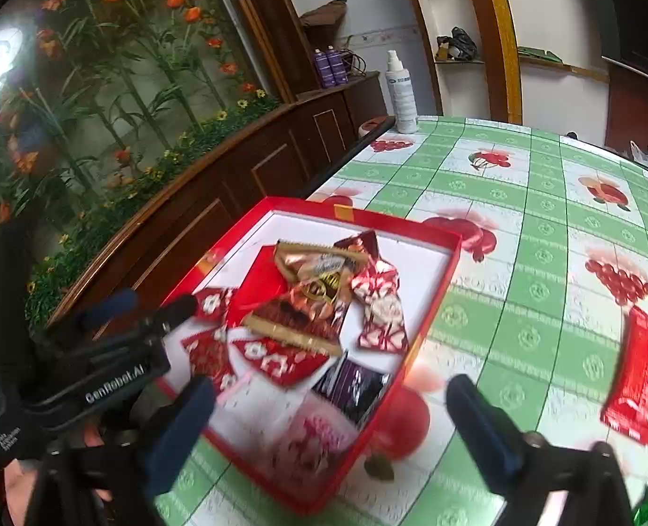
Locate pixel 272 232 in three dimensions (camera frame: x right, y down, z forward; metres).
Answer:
(-0.067, -0.041, 0.372)

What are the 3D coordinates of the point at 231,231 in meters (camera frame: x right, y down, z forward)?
(-0.117, -0.042, 0.355)

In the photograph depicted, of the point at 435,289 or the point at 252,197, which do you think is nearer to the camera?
the point at 435,289

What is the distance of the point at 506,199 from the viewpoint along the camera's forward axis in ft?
1.013

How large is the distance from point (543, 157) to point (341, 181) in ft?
1.148

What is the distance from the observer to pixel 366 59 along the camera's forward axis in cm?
136.5

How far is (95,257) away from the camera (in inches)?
27.59

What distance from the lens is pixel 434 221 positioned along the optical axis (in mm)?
312

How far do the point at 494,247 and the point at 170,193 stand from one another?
92.9cm

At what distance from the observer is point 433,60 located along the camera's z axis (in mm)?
1014

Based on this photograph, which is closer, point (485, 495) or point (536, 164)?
point (485, 495)

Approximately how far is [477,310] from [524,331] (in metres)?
0.047

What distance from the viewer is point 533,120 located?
1032mm

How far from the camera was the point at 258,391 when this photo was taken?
0.669ft

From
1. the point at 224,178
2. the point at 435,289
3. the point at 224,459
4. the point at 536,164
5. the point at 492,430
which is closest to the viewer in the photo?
the point at 492,430

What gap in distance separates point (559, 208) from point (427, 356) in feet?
0.877

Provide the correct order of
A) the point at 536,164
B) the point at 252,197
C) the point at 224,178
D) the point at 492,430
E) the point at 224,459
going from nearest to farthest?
the point at 492,430, the point at 224,459, the point at 536,164, the point at 224,178, the point at 252,197

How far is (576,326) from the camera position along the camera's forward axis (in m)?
0.173

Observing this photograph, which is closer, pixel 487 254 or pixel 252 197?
pixel 487 254

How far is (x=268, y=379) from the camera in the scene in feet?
0.688

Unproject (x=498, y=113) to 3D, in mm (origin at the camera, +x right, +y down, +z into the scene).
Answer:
(834, -763, 1091)

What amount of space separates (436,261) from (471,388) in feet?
0.634

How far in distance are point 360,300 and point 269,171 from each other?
108.4 centimetres
